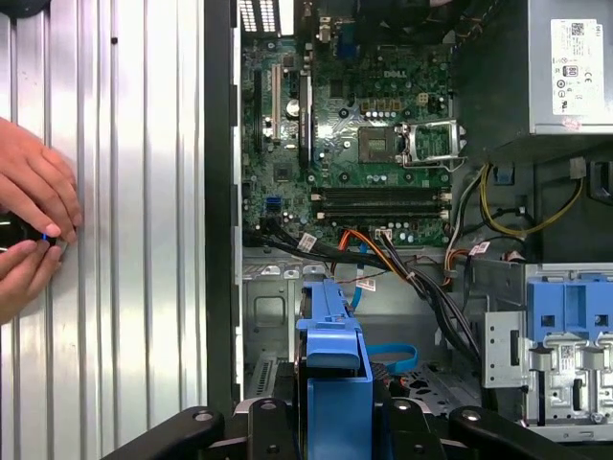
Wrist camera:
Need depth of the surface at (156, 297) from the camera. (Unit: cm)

around 45.7 centimetres

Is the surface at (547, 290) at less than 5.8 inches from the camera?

no

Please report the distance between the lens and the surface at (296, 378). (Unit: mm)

around 139 millimetres

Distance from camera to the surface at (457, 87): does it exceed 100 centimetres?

no

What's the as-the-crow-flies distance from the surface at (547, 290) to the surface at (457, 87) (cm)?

around 26.1 centimetres

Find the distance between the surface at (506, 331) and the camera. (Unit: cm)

around 30.1 centimetres

